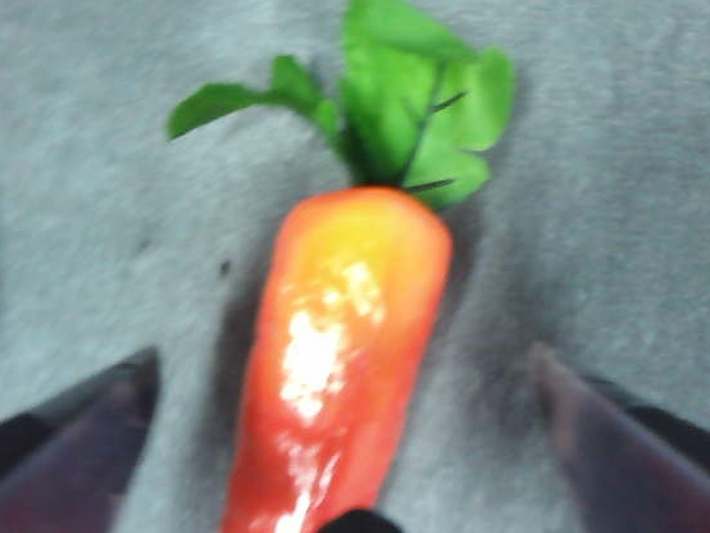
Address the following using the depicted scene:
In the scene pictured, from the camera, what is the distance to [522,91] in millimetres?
167

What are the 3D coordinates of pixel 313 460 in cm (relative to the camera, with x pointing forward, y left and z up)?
(11.9, 0.8, -4.0)

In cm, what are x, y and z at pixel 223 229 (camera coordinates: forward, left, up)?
(17.1, 3.9, 1.1)

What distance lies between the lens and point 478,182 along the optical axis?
137 mm

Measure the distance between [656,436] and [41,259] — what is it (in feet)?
0.54

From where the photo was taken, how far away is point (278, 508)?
4.70 inches

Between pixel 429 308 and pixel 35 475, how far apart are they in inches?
3.14

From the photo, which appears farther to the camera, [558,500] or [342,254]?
[558,500]

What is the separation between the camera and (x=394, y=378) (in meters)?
0.12

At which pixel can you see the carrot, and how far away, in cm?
(342,354), 12.0 cm

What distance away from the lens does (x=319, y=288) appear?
0.12 meters

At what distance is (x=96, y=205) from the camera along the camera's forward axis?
0.576ft

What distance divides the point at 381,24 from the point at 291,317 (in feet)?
0.24

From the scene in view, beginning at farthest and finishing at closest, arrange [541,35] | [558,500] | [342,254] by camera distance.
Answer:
[541,35], [558,500], [342,254]

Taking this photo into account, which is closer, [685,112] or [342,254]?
[342,254]

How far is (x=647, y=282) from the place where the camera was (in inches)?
6.08

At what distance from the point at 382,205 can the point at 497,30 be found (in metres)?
0.08

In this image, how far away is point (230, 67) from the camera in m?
0.18
